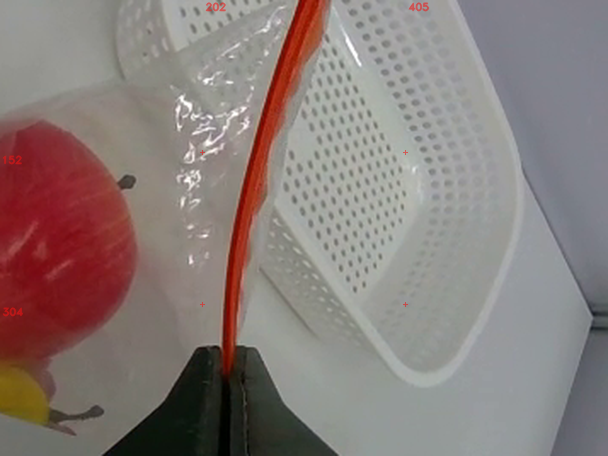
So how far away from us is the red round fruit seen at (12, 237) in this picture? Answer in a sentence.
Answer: The red round fruit seen at (12, 237) lies at roughly 21.2 cm from the camera.
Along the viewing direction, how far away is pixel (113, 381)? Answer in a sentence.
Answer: Along the camera's viewing axis, pixel (113, 381) is 36.8 cm out.
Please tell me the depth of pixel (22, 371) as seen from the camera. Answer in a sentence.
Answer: The distance from the camera to pixel (22, 371) is 22.7 cm.
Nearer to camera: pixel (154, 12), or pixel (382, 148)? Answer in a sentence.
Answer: Depth-wise, of pixel (154, 12) and pixel (382, 148), the nearer is pixel (154, 12).
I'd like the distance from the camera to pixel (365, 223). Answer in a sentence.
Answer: The camera is separated from pixel (365, 223) by 54.7 cm.
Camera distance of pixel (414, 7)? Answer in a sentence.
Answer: Relative to the camera, pixel (414, 7) sits at a depth of 50.9 cm.
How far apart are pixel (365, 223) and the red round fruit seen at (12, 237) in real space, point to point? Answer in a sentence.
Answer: Going straight from pixel (365, 223) to the red round fruit seen at (12, 237) covers 36.5 cm.
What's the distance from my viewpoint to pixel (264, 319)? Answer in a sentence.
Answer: The z-distance from the camera to pixel (264, 319) is 46.2 cm.
